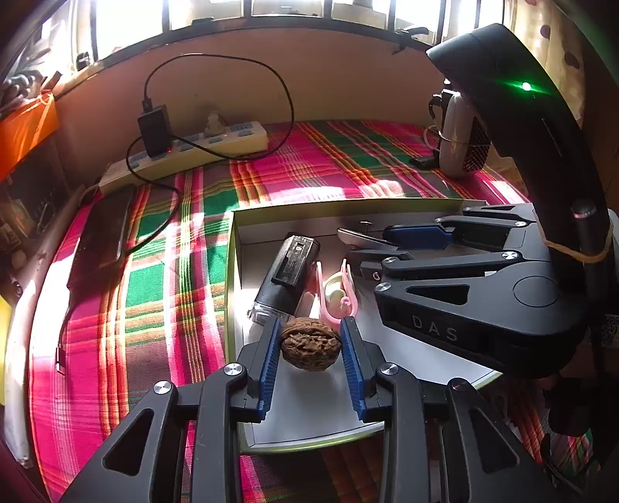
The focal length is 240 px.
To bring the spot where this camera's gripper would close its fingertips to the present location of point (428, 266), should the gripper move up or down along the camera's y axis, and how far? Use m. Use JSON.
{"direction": "up", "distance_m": 0.033}

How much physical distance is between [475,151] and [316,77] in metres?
0.30

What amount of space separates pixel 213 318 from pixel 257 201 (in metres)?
0.12

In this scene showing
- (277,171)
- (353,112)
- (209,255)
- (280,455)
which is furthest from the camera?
(353,112)

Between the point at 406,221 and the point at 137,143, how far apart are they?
1.433ft

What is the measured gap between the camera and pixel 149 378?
4.49 inches

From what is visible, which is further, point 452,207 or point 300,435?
point 452,207

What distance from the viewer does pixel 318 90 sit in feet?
1.19

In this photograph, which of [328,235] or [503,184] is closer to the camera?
[328,235]

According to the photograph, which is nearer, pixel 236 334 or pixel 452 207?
pixel 236 334

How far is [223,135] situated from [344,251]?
251 millimetres

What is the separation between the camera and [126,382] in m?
0.11

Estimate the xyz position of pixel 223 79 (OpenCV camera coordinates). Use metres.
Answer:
(-0.144, -0.309, 0.295)

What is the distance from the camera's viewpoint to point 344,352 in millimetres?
102

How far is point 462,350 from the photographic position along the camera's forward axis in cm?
6.3

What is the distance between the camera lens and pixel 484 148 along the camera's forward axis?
258 millimetres

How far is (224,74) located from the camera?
28.7 cm

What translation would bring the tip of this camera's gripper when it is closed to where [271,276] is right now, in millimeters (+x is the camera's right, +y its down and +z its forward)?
(-22, -27, 9)

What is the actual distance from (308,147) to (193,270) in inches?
9.55

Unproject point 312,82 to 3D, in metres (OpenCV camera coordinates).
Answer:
(0.005, -0.331, 0.348)

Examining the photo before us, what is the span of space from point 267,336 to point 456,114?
33.0 centimetres

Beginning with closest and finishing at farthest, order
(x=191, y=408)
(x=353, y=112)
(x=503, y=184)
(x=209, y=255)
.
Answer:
(x=191, y=408)
(x=209, y=255)
(x=503, y=184)
(x=353, y=112)

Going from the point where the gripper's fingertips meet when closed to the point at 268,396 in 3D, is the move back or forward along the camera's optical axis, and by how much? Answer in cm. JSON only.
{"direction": "back", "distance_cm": 5.5}

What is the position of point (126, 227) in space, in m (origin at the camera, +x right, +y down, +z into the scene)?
(-0.185, -0.036, 0.187)

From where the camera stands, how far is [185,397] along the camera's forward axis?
0.214ft

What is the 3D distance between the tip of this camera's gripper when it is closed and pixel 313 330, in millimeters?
22

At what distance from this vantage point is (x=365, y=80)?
0.36 metres
